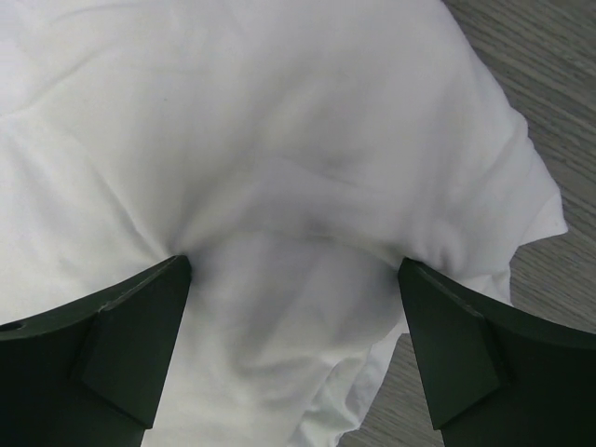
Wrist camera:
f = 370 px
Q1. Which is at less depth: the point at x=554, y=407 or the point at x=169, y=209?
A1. point at x=554, y=407

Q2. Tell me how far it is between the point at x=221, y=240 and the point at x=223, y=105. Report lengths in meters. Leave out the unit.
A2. 0.049

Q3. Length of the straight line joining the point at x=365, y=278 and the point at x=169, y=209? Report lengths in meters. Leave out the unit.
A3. 0.079

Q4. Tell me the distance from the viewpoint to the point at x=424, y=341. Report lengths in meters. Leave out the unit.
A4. 0.121

